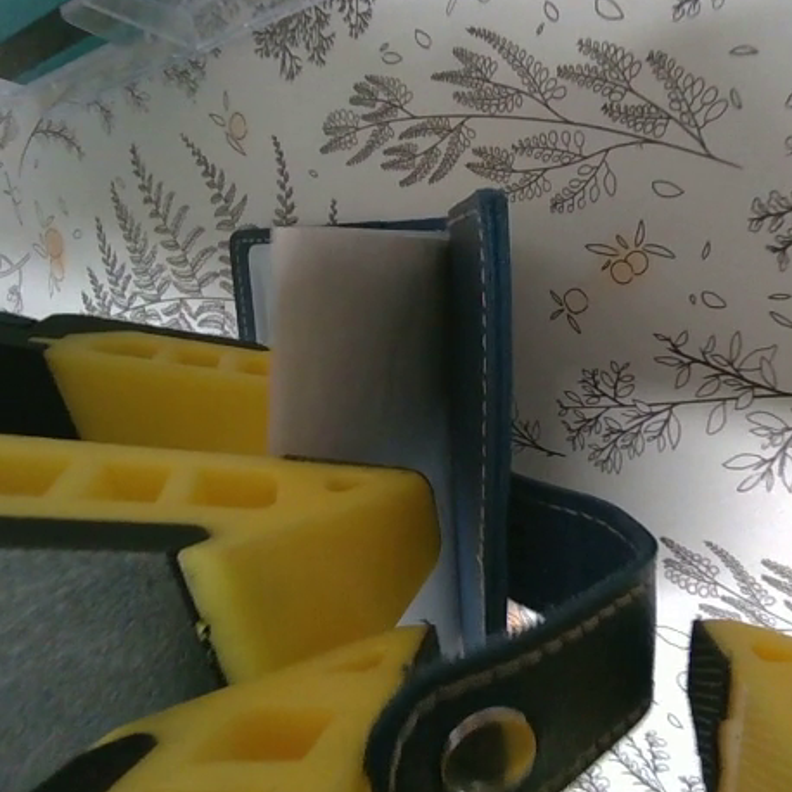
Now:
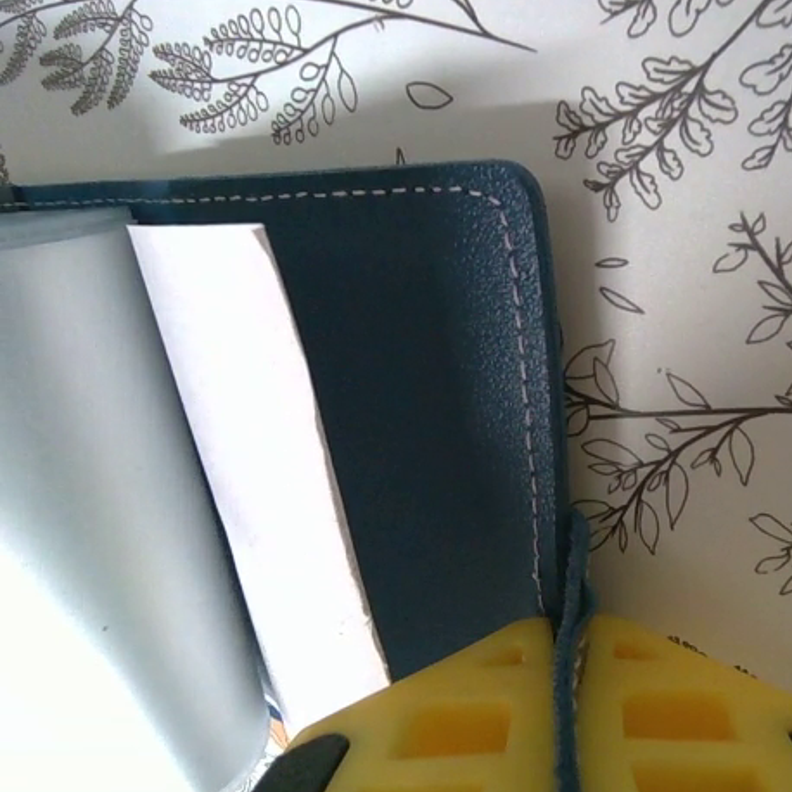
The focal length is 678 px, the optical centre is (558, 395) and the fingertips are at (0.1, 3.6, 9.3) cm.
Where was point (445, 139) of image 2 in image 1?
[675, 215]
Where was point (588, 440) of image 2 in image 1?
[751, 412]
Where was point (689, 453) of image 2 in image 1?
out of view
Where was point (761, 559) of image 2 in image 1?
out of view
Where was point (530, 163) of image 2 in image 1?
[731, 233]
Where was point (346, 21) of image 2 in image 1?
[616, 142]
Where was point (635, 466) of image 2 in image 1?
[783, 429]
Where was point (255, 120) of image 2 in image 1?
[539, 196]
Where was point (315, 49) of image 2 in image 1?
[591, 157]
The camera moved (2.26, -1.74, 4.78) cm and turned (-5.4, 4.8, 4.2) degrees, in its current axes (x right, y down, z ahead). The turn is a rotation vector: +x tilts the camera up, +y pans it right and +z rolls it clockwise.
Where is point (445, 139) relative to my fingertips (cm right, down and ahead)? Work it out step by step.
Match in image 1: (675, 215)
Lens distortion: small
Corrected for the turn = (675, 215) rotated by (5.4, -4.8, -4.2) degrees = (604, 141)
Shift in x = 604 - 445 = 159 px
Pixels from centre = 604 - 558 = 46 px
Depth = (focal length * move right - pixels from centre * move ahead) / shift = (678 * 2.26 - 46 * 4.78) / 159 = (1532.28 - 219.88) / 159 = 1312.4 / 159 = 8.3 cm
Right of the camera = (x - centre x) * depth / focal length = (445 - 558) * 8.3 / 678 = -1.4 cm
Down from the camera = (y - centre y) * depth / focal length = (139 - 395) * 8.3 / 678 = -3.1 cm
From the fingertips = (right, down, depth) - fingertips = (-1.4, -3.1, 8.3) - (0.1, 3.6, 9.3) = (-1.5, -6.7, -1.0) cm
Would the fingertips close on that exact spot? no
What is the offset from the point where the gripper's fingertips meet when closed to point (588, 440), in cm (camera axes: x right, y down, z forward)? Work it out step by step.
Match in image 1: (751, 412)
Lens distortion: small
Corrected for the turn = (751, 412) rotated by (5.4, -4.8, -4.2) degrees = (690, 336)
Shift in y = 336 - 440 = -104 px
Pixels from centre = 336 - 395 = -59 px
Depth = (focal length * move down - pixels from centre * move ahead) / shift = (678 * (-1.74) - (-59) * 4.78) / (-104) = (-1179.72 - (-282.02)) / (-104) = -897.7 / (-104) = 8.6 cm
Right of the camera = (x - centre x) * depth / focal length = (588 - 558) * 8.6 / 678 = 0.4 cm
Down from the camera = (y - centre y) * depth / focal length = (440 - 395) * 8.6 / 678 = 0.6 cm
From the fingertips = (right, down, depth) - fingertips = (0.4, 0.6, 8.6) - (0.1, 3.6, 9.3) = (0.3, -3.0, -0.7) cm
Would the fingertips close on that exact spot? no
